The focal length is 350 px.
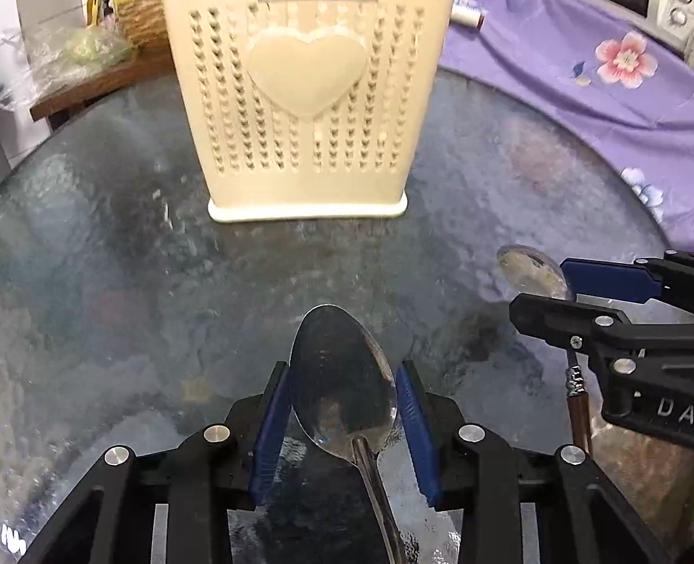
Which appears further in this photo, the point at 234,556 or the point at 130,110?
the point at 130,110

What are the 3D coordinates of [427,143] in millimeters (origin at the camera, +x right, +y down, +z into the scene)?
(75, -128, 297)

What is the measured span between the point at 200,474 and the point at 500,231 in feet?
0.76

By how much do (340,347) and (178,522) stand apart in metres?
0.07

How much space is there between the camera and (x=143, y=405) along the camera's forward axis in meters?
0.14

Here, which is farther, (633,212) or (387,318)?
(633,212)

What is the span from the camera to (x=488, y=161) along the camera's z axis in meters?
0.29

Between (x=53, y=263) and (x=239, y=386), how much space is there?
0.18 m

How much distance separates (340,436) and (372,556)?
2.41 inches

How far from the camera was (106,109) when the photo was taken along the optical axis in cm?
34.7

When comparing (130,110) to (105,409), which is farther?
(130,110)

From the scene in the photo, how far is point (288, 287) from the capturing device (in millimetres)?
188

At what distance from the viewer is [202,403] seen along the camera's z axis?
14.4 centimetres

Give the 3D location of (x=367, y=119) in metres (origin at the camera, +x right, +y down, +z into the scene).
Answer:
(0.011, -0.086, 0.169)

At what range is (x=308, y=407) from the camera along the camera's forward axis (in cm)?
11.2

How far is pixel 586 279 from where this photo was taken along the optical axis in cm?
14.7

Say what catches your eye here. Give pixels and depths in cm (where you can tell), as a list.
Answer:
- round glass table [66,295]
- steel spoon [342,380]: 11.1 cm
- purple flowered cloth [601,87]: 51.5 cm
- cream perforated utensil holder [308,98]: 15.3 cm

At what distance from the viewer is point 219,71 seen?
135 mm
